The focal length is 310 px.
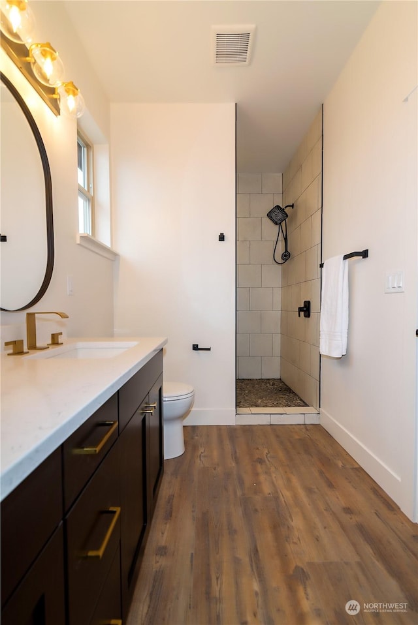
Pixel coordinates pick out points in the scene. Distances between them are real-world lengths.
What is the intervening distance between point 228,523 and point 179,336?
1.46m

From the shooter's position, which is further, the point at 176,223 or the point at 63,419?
the point at 176,223

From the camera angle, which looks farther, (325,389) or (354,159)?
(325,389)

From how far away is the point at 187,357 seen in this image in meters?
2.62

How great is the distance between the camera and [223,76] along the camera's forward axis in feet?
7.28

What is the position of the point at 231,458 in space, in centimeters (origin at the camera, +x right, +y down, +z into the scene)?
(15, 96, 202)

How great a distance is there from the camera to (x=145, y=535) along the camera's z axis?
1216 millimetres

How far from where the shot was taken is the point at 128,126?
8.39ft

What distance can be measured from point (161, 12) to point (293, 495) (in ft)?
9.03

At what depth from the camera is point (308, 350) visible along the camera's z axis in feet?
9.68

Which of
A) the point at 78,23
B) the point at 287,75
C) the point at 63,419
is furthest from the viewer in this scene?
the point at 287,75

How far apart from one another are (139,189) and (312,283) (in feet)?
5.65

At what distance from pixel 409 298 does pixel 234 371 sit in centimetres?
149

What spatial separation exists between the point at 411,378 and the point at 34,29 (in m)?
2.30

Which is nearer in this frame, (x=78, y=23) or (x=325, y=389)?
(x=78, y=23)

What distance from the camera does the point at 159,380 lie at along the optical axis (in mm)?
1641

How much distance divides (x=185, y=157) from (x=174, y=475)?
2.37 metres

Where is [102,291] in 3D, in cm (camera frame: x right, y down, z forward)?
(-81, -16, 234)

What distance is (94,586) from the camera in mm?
640

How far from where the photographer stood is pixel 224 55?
79.8 inches

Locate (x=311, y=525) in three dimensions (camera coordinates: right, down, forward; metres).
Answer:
(0.47, 0.96, 1.40)

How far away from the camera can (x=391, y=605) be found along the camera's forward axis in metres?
1.03

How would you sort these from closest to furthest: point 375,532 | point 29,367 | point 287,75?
point 29,367 < point 375,532 < point 287,75
